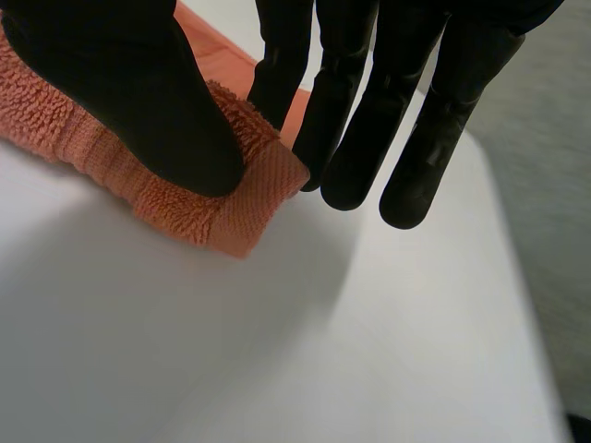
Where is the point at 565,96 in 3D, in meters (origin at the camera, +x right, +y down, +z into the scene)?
(0.410, -0.183, 0.541)

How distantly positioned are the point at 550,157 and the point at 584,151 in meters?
0.04

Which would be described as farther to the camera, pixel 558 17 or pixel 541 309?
pixel 541 309

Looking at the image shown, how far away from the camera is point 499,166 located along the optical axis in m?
0.63

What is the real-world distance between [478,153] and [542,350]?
1.785 ft

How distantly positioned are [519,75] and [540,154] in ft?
0.46

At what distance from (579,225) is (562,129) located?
190 millimetres

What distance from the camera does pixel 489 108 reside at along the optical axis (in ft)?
1.91

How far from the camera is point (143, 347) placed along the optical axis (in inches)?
5.78

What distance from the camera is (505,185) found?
646 millimetres

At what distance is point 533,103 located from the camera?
1.835 feet

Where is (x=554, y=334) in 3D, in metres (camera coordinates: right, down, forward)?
(0.578, 0.256, 0.794)

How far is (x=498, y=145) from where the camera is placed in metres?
0.61

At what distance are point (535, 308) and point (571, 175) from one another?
1.046 ft

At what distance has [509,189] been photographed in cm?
64.8

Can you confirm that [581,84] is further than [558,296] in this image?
No

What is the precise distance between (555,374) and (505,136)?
629 millimetres

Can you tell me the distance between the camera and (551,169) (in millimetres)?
604

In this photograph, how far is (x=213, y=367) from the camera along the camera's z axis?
0.518ft

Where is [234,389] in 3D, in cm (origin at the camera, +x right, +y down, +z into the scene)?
(-2.5, 7.5, 15.8)
